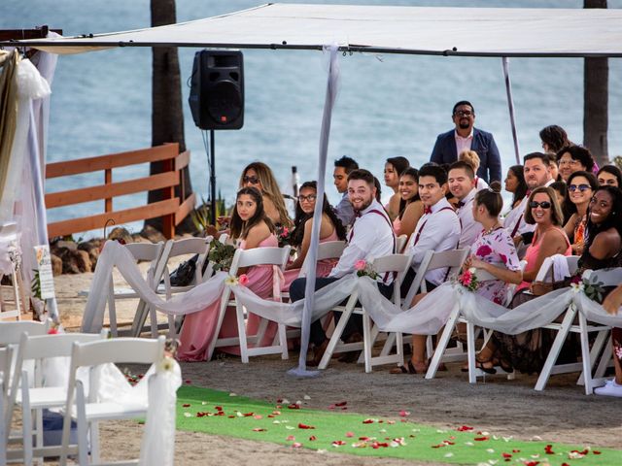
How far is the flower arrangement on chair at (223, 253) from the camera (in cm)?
1664.8
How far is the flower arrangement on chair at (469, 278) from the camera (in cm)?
1473.4
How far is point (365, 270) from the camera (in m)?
15.58
